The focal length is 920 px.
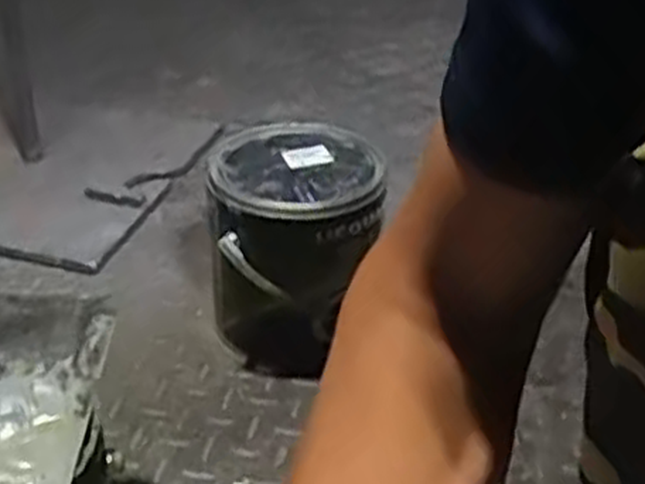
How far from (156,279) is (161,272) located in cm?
1.6

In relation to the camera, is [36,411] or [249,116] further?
[249,116]

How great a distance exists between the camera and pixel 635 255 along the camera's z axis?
227mm

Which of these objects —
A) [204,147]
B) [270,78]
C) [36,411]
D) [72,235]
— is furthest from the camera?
[270,78]

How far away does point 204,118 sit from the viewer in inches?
46.94

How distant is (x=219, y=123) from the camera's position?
1.193 meters

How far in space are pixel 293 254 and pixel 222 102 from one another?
540 mm

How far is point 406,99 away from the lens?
130.7cm

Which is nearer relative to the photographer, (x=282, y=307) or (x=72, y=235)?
(x=282, y=307)

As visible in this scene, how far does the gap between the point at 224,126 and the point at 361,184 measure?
470 mm

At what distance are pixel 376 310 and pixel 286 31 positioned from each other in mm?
1073

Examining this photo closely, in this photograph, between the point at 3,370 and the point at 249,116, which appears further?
the point at 249,116

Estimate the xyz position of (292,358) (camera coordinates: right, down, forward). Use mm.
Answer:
(-27, 102, 802)

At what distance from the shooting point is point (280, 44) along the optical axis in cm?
135.2

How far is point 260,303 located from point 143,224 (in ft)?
0.752

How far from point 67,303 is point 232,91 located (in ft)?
2.241

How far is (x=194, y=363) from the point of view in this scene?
0.836 metres

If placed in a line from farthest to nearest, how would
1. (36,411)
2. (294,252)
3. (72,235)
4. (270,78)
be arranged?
1. (270,78)
2. (72,235)
3. (294,252)
4. (36,411)

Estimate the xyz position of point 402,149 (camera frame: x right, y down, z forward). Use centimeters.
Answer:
(10.8, -12.5, 124.5)

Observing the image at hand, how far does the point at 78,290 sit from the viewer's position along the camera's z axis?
91.3 centimetres

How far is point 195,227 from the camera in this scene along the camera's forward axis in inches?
40.10

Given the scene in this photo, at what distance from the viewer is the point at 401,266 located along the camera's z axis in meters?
0.347

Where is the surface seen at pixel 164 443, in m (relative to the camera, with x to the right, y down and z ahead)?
(-0.128, 0.164, 0.744)
